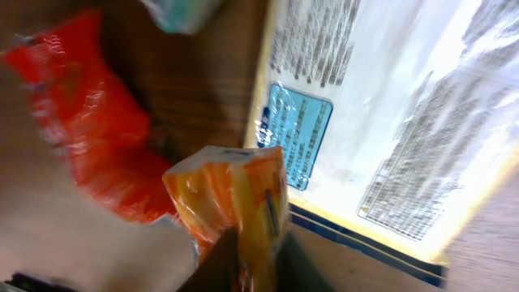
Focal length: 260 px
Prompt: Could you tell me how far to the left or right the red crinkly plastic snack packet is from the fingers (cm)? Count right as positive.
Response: -10.6

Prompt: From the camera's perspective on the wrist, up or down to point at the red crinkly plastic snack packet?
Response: up

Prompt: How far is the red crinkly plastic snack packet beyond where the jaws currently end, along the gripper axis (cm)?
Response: 8.8

